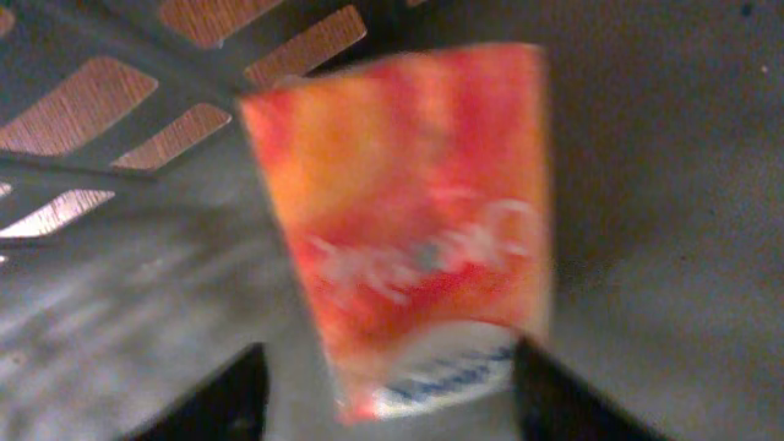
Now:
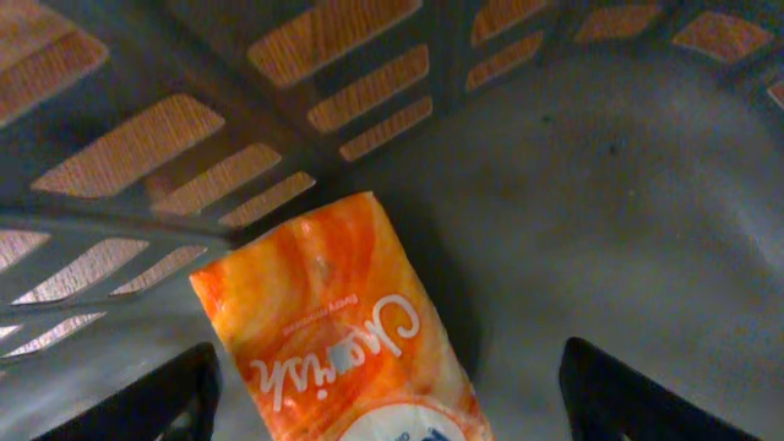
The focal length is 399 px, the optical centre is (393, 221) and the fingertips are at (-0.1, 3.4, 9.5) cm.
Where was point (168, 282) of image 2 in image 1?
[183, 163]
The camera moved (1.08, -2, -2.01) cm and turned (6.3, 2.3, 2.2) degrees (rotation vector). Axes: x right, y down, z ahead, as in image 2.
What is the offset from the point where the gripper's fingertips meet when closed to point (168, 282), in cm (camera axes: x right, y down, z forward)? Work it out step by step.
Same point in image 1: (183, 163)
Lens distortion: small
Corrected for the turn = (183, 163) rotated by (-6.3, -2.3, -2.2) degrees = (163, 215)
Disparity in y = 215 − 282 = -67 px
Pixels from centre = 215 − 221 = -6 px
Depth = (focal length × move down − pixels from centre × move ahead) ÷ disparity = (399 × (-2) − (-6) × (-2.01)) ÷ (-67) = (-798 − 12.06) ÷ (-67) = -810.06 ÷ (-67) = 12.1 cm
Right of the camera = (x − centre x) × depth ÷ focal length = (168 − 393) × 12.1 ÷ 399 = -6.8 cm
Down from the camera = (y − centre y) × depth ÷ focal length = (282 − 221) × 12.1 ÷ 399 = 1.8 cm
From the fingertips = (right, down, depth) − fingertips = (-6.8, 1.8, 12.1) − (-0.1, 3.4, 9.5) = (-6.7, -1.6, 2.6) cm
Is that point where the fingertips would close? no
